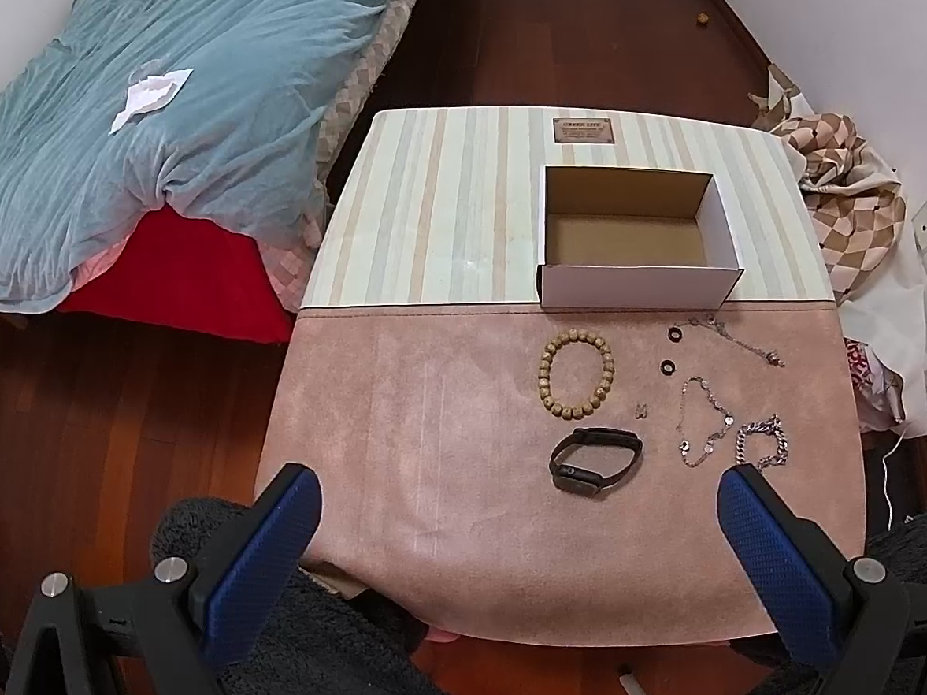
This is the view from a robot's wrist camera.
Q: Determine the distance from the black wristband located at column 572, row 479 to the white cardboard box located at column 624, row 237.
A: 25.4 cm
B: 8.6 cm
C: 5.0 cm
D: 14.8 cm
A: A
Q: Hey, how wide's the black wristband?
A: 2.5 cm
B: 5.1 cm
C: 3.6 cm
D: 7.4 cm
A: D
